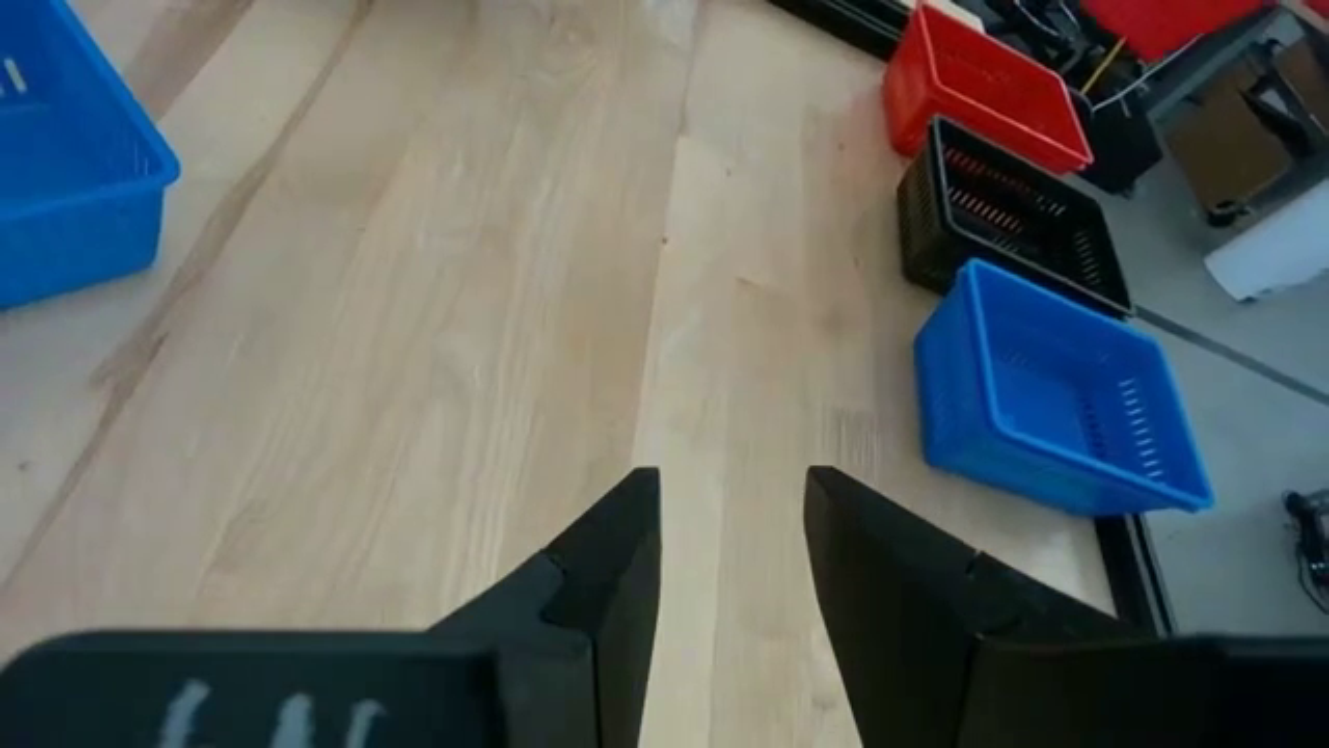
Question: To get the blue basket at 1049,404 more centred, should the arm rotate the camera a bit left?
[A] yes [B] no
Answer: [B]

Question: If the blue basket at 1049,404 were pushed a little toward the left edge of the frame, would it get farther from the centre?
[A] no [B] yes
Answer: [A]

